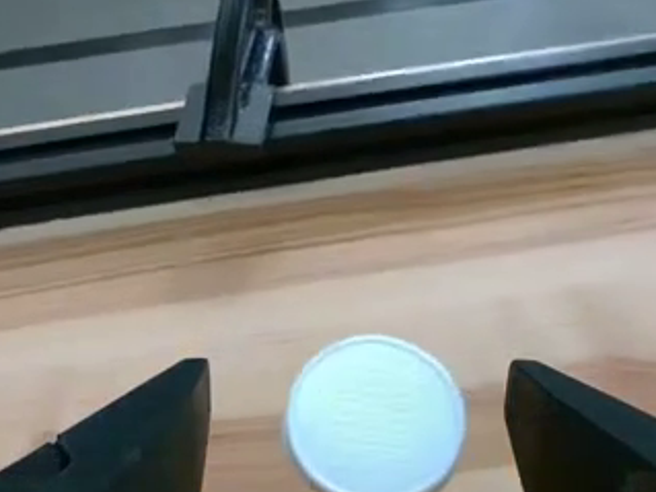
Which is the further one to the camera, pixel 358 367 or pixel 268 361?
pixel 268 361

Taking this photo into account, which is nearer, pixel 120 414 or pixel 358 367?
pixel 120 414

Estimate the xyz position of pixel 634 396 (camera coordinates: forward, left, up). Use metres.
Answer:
(0.174, -0.080, -0.039)

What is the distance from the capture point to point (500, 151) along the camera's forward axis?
0.716 ft

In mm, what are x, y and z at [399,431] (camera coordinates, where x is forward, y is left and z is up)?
(96, -10, -27)

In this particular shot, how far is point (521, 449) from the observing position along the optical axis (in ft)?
0.33

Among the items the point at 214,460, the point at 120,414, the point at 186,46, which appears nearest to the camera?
the point at 120,414

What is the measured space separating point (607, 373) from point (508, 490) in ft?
0.14

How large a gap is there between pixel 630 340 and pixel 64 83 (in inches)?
67.16

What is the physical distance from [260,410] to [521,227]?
0.10 metres

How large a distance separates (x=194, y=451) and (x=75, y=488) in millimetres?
31

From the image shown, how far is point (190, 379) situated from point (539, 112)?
0.507 ft

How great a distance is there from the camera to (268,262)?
0.20 m

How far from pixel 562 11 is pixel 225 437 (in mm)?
1700

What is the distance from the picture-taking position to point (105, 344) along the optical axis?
0.19m

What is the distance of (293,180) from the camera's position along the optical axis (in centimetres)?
21.5

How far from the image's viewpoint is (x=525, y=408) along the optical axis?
0.323 feet

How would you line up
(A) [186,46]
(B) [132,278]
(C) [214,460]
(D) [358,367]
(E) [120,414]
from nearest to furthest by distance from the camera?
(E) [120,414] < (D) [358,367] < (C) [214,460] < (B) [132,278] < (A) [186,46]

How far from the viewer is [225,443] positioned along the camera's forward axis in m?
0.18

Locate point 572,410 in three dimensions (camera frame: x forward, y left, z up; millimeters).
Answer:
(84, -31, -21)

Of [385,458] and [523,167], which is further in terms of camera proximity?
[523,167]

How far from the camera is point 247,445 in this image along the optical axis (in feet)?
0.58

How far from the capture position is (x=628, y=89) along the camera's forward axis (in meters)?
0.21
